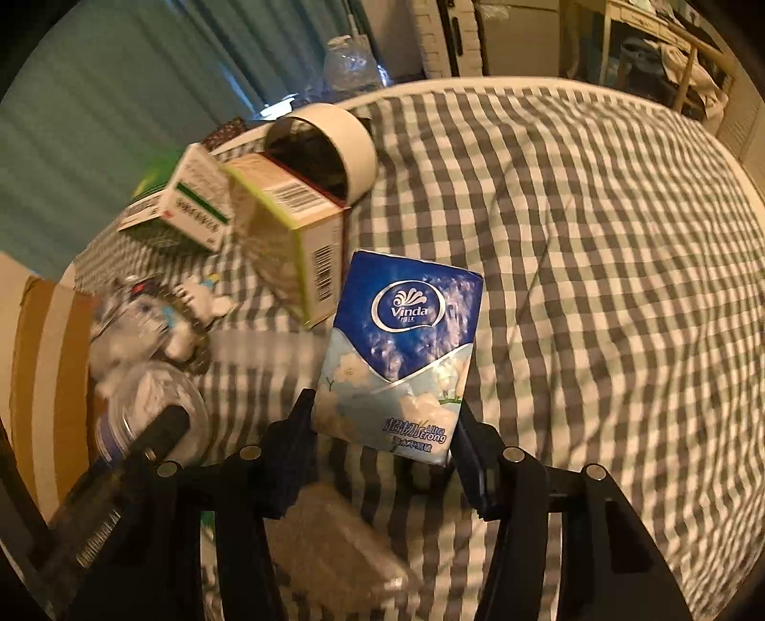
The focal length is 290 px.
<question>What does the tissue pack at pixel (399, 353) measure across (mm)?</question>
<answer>From the image, the width of the tissue pack at pixel (399, 353) is estimated at 50 millimetres.</answer>
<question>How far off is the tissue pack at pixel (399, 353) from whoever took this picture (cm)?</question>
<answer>Relative to the camera, the tissue pack at pixel (399, 353) sits at a depth of 9.8 centimetres.</answer>
